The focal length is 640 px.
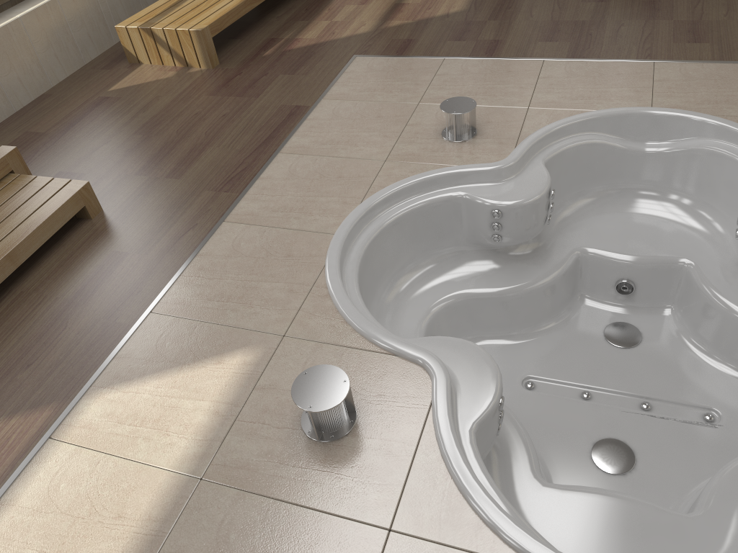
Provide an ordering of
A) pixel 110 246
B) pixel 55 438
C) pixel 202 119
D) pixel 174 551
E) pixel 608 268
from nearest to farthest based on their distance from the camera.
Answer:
1. pixel 174 551
2. pixel 55 438
3. pixel 110 246
4. pixel 608 268
5. pixel 202 119

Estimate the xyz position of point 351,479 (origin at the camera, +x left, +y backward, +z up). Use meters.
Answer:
(0.04, -1.55, -0.49)

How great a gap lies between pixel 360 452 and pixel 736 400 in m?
1.52

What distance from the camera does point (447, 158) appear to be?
8.46 feet

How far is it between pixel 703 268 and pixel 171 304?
199cm

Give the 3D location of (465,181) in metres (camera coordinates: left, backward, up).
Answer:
(-0.38, -2.49, 0.37)

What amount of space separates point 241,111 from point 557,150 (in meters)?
1.52

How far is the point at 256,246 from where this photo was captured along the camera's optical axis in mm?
2296

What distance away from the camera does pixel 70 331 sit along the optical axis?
2080 millimetres

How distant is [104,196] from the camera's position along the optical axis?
270cm

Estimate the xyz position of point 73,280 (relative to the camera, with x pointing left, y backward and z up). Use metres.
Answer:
(1.05, -2.28, -0.01)

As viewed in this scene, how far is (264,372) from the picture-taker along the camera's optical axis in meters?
1.84

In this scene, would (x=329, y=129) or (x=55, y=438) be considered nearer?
(x=55, y=438)

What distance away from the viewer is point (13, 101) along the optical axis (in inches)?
136

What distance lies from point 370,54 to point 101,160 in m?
1.50

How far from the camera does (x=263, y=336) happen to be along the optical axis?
1.95 m

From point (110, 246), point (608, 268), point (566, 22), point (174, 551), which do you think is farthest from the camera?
point (566, 22)

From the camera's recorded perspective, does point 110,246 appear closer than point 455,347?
No

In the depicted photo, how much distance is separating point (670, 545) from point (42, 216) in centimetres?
232

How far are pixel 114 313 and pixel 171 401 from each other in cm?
49

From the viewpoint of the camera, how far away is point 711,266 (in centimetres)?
248

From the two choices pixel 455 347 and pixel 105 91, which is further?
pixel 105 91

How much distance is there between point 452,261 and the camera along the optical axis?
8.66 feet
